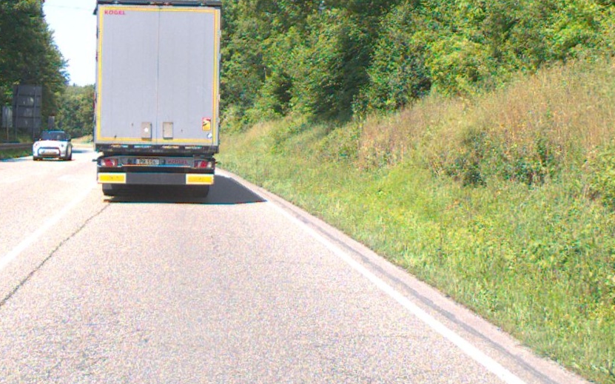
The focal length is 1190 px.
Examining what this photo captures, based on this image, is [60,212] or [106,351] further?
[60,212]

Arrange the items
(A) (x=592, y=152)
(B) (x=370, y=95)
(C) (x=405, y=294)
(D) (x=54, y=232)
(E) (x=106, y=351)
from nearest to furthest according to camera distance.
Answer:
(E) (x=106, y=351)
(C) (x=405, y=294)
(A) (x=592, y=152)
(D) (x=54, y=232)
(B) (x=370, y=95)

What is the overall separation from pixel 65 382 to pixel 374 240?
362 inches

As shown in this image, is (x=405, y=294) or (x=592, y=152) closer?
(x=405, y=294)

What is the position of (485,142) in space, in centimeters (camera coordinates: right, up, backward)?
(302, 81, -2057)

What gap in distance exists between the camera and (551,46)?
23.5 metres

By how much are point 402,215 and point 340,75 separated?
28.3 m

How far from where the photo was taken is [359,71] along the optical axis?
4368 centimetres

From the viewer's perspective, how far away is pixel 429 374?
770cm

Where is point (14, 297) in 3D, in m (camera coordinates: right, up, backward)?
(-2.62, -0.90, -10.58)

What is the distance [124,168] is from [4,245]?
8.74 metres

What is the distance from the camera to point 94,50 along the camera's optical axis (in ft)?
75.9

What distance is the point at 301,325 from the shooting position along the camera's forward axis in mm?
9512

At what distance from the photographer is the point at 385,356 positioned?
841 centimetres

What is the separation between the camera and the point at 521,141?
18513mm

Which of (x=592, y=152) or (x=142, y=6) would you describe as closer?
(x=592, y=152)

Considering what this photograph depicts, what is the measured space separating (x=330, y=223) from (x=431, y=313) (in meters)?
9.47

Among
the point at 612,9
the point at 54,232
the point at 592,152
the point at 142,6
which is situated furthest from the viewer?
the point at 142,6

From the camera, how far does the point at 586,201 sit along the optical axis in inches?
590

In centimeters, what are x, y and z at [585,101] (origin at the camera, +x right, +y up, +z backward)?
(399, 125, -1752)

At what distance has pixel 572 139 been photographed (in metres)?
16.7

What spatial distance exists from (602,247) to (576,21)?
10627 mm

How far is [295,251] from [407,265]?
6.08ft
